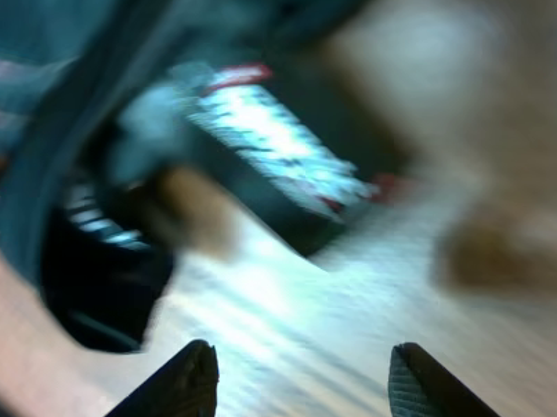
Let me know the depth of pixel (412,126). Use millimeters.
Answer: Depth: 96 mm.
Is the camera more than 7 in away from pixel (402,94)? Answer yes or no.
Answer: No.
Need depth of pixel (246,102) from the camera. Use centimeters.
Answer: 9.8 cm from the camera.
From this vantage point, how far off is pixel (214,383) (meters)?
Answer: That's 0.100 m.
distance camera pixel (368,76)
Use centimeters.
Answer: Depth: 9.6 cm.
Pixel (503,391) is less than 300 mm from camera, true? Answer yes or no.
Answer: Yes.
